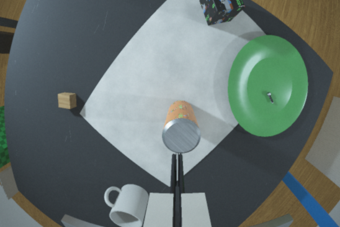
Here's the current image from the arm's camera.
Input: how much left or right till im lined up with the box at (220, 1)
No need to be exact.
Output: Roughly 7 cm right for the box at (220, 1).
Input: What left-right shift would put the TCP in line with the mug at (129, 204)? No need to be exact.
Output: Something like 11 cm left.
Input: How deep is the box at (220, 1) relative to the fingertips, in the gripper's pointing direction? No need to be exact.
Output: Roughly 13 cm ahead of the tips.
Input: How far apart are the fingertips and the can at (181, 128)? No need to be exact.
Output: The gap is 8 cm.
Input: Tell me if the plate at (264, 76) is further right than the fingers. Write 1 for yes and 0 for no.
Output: 1
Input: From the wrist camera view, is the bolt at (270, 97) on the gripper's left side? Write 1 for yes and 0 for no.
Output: 0
